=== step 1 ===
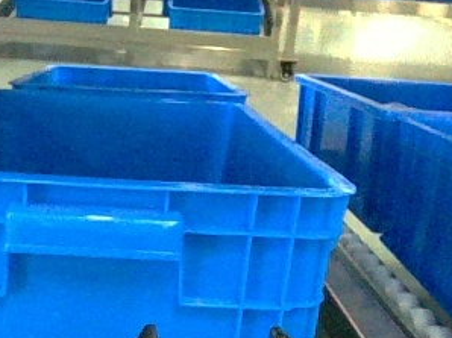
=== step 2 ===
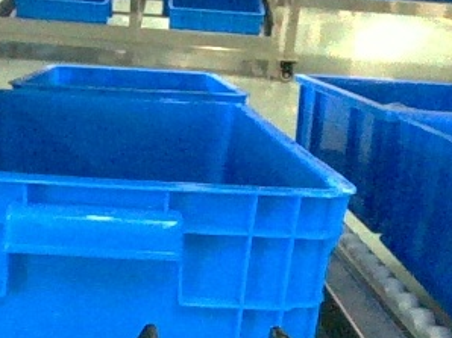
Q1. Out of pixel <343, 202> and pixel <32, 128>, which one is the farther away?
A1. Pixel <32, 128>.

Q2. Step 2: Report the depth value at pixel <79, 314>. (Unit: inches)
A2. 14.4 in.

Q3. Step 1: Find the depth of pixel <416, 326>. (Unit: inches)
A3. 22.9 in.

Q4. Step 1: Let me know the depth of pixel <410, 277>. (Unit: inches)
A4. 28.0 in.

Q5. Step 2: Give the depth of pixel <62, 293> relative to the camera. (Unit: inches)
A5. 14.2 in.

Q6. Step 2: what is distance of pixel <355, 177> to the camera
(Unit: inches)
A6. 34.0 in.

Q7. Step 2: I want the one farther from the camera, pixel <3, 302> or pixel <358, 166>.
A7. Pixel <358, 166>.

